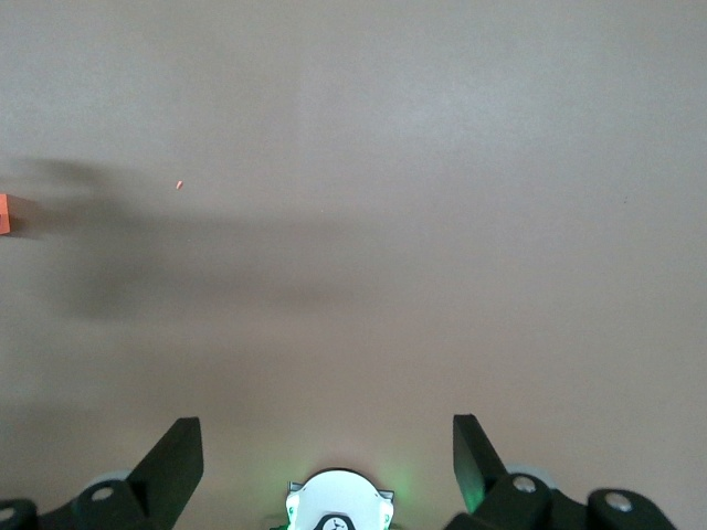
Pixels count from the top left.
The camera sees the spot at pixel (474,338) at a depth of 0.67 metres.
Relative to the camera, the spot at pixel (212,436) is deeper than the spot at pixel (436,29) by 0.17 metres.
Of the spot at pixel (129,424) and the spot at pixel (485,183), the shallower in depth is the spot at pixel (485,183).
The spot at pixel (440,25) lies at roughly 0.56 metres from the camera.
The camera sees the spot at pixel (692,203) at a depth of 0.60 metres.
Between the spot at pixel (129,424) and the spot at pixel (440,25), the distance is 0.80 metres.
